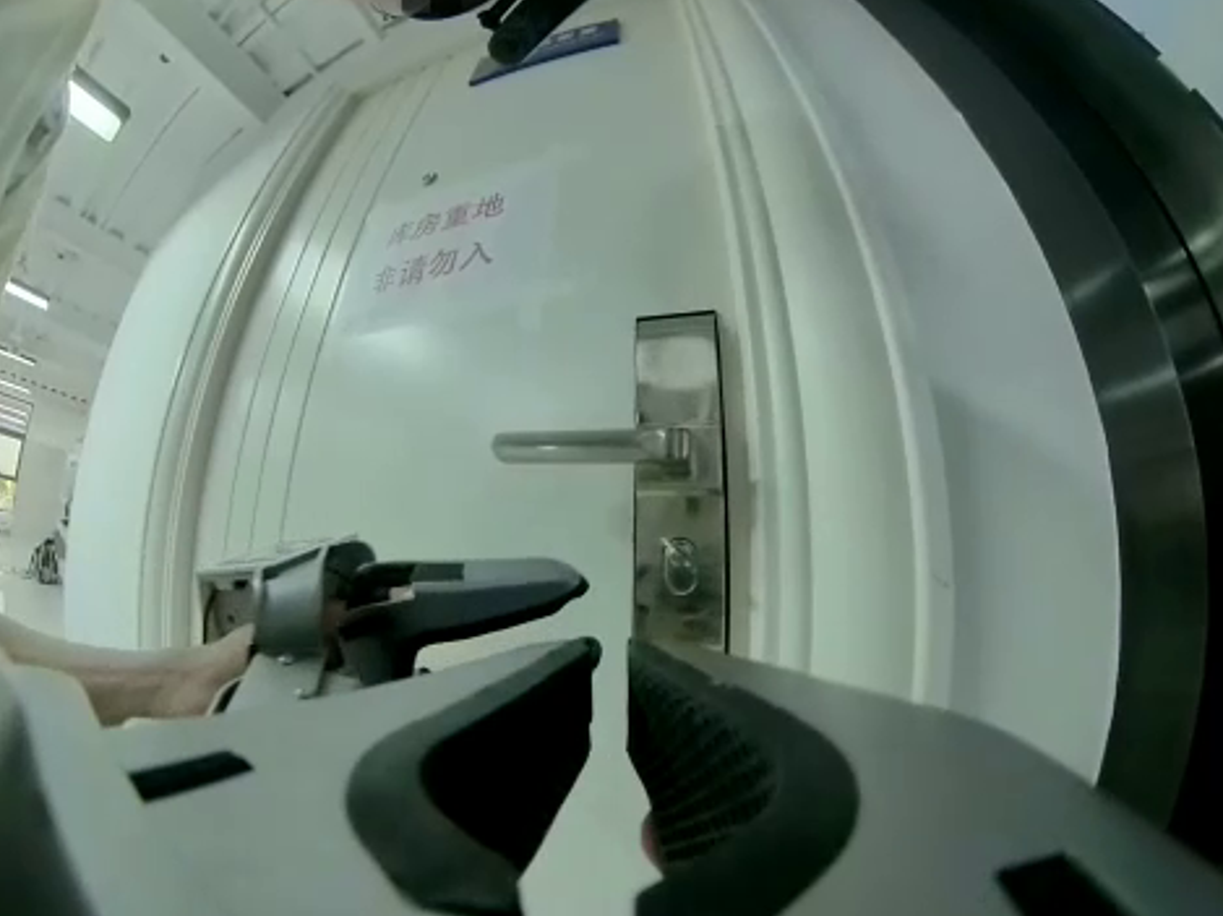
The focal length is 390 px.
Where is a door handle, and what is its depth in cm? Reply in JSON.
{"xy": [666, 447], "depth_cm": 23.7}
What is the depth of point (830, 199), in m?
0.258
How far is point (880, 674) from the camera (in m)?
0.183
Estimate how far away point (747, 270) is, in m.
0.283
